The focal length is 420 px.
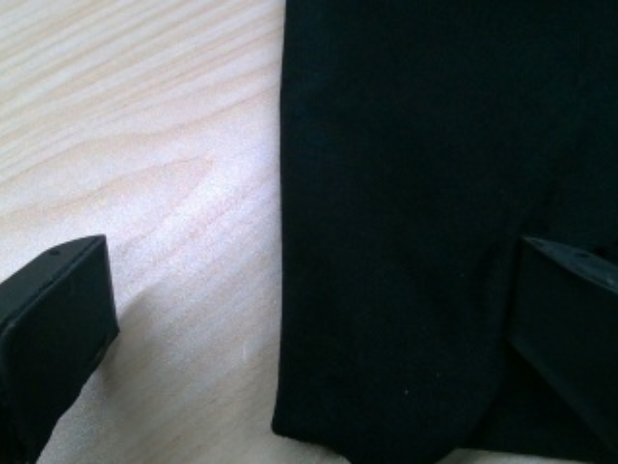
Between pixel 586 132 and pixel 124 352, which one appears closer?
pixel 124 352

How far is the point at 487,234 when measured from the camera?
104mm

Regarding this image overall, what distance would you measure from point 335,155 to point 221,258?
0.130ft

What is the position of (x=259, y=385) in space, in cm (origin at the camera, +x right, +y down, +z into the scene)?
(-1.1, 3.5, 9.4)

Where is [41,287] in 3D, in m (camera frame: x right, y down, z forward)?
(-0.043, 0.009, 0.063)

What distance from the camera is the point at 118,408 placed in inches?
3.57

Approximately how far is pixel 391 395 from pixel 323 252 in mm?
33

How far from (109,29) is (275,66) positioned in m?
0.061

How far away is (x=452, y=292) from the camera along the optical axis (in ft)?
0.321

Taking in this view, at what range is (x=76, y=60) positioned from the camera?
0.437 ft

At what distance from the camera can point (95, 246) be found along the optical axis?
78 millimetres

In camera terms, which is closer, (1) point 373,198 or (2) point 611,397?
(2) point 611,397

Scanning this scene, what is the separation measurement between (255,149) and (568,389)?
93 millimetres

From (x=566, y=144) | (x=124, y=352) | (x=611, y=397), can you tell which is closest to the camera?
(x=611, y=397)

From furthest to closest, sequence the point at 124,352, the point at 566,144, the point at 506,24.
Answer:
the point at 506,24
the point at 566,144
the point at 124,352

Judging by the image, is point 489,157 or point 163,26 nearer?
point 489,157

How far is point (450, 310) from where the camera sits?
9.6cm

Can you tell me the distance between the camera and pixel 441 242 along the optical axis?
10.2 cm

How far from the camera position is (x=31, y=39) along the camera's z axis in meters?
0.136

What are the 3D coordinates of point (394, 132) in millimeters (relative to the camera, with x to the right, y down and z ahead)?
(23, -27, 115)

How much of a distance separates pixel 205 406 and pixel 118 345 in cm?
2.6

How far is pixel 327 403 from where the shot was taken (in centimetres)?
8.5

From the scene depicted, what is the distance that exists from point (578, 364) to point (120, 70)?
144 millimetres
